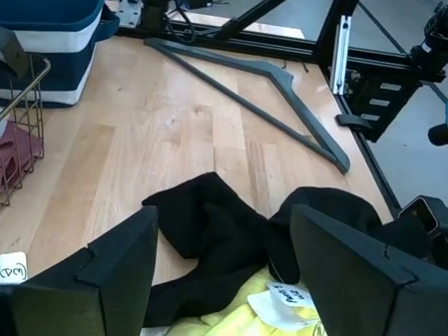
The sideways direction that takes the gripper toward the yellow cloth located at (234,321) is right.
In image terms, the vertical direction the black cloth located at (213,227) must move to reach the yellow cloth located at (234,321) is down.
